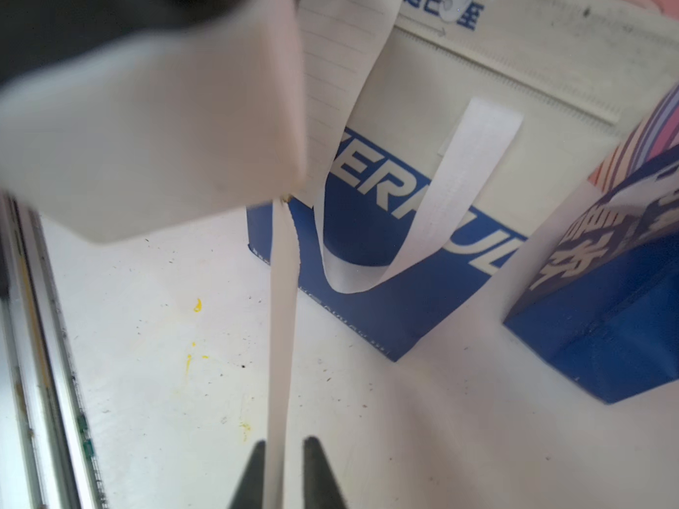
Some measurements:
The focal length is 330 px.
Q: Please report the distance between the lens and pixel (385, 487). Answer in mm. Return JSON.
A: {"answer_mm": 284}
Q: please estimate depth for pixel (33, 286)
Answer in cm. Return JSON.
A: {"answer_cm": 29.1}
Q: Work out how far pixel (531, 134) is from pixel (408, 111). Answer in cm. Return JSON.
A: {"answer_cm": 6.5}
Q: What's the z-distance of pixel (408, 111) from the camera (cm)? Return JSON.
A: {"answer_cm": 21.1}
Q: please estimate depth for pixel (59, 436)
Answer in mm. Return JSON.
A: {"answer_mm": 239}
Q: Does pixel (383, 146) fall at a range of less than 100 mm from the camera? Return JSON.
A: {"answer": false}
